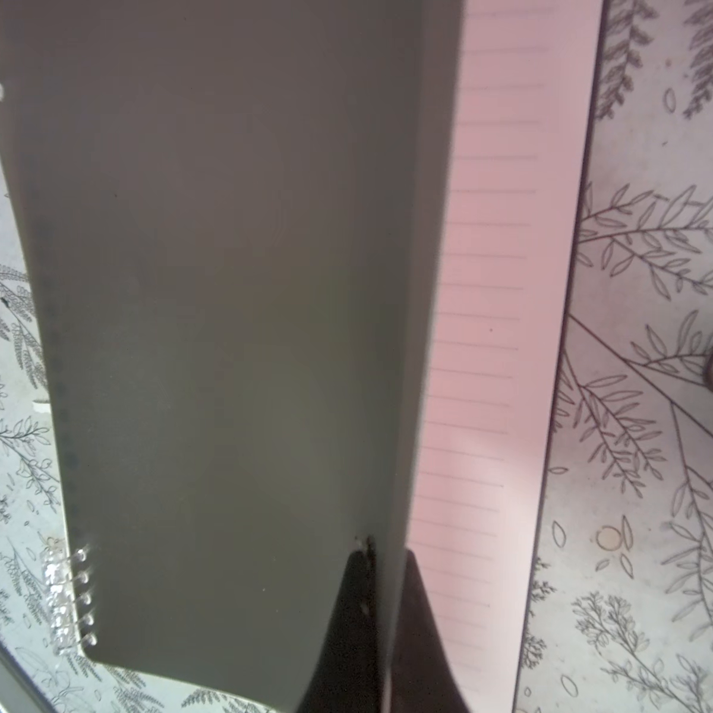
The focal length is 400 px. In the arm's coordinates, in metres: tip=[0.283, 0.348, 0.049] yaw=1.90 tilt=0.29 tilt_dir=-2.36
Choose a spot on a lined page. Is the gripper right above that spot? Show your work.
Lined page: pixel (526, 70)
Going straight down, the gripper lands at: (398, 495)
Gap right in the image: about 0.030 m
Gap up in the image: about 0.112 m
Image right, in the arm's axes = (cos(yaw), sin(yaw)) = (cos(1.90), sin(1.90)) = (-0.323, 0.946)
Image up, in the arm's axes = (-sin(yaw), cos(yaw)) = (-0.946, -0.323)
Move = gap right * image right + gap up * image up = 0.030 * (-0.323, 0.946) + 0.112 * (-0.946, -0.323) = (-0.116, -0.008) m
New position = tip + move = (0.283, 0.348) + (-0.116, -0.008) = (0.167, 0.340) m
Length of the move = sqrt((-0.116)^2 + (-0.008)^2) = 0.116 m
Lined up (within 0.02 m)? 0.116 >= 0.02, so no
